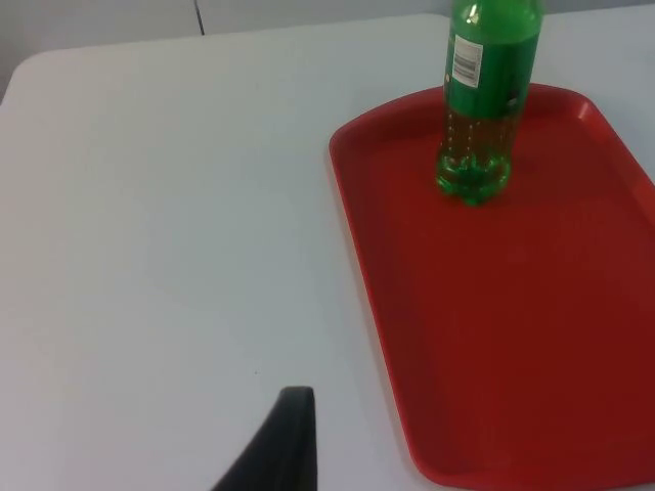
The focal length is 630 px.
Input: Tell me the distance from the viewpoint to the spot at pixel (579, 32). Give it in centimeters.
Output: 70.3 cm
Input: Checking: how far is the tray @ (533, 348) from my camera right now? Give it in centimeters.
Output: 44.6 cm
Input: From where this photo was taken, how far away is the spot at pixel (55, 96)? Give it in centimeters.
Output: 66.5 cm
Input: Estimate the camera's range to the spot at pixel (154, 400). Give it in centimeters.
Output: 43.3 cm
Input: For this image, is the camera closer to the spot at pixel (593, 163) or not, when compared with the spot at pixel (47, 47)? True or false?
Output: true
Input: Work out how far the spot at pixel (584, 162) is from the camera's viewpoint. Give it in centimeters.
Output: 56.6 cm
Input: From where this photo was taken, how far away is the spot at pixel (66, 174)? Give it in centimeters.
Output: 58.5 cm
